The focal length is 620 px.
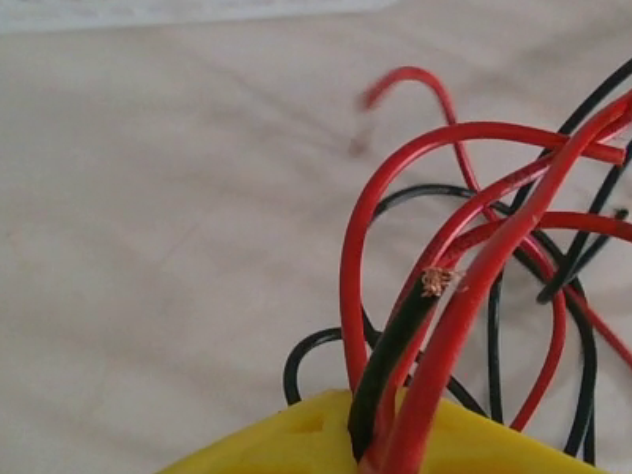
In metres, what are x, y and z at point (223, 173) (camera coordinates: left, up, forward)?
(0.028, 0.020, 0.194)

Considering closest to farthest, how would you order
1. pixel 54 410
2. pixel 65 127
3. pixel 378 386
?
pixel 378 386, pixel 54 410, pixel 65 127

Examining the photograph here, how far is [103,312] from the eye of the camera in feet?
0.60

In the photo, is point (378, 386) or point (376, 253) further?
point (376, 253)

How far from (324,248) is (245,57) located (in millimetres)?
70

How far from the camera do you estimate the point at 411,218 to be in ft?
0.62

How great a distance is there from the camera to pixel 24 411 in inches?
6.98

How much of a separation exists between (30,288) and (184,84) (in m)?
0.08

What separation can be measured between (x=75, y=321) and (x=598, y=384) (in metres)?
0.15

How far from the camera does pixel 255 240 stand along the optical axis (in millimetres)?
189

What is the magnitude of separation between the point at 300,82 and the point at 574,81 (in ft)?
0.30

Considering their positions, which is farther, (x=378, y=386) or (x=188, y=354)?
(x=188, y=354)

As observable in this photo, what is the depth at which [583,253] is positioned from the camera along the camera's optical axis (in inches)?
7.35

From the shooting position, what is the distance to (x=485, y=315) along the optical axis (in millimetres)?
184

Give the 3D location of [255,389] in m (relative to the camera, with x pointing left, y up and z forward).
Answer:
(0.017, -0.042, 0.178)

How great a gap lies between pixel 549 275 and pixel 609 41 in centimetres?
8.9

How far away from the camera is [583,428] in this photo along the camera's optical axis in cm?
17.3

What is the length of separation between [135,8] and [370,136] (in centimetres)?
8.2

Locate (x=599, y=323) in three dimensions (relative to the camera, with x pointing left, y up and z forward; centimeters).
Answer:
(-8.5, -2.6, 18.1)

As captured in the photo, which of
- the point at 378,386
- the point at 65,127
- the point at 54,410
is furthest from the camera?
the point at 65,127

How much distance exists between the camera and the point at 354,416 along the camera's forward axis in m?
0.08

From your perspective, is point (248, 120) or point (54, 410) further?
point (248, 120)

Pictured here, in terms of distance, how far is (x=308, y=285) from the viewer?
185 millimetres
